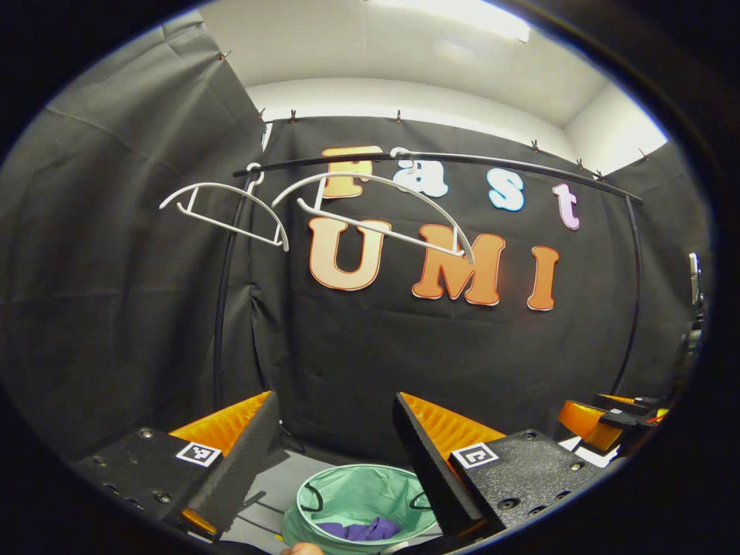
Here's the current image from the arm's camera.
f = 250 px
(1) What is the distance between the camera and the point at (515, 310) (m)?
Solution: 0.841
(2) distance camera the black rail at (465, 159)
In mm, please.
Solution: 413
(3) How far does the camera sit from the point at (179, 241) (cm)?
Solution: 57.3
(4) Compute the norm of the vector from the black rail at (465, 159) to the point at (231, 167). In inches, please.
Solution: 35.2
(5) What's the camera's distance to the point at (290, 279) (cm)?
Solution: 100.1
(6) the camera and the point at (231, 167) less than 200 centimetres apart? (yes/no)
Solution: Yes
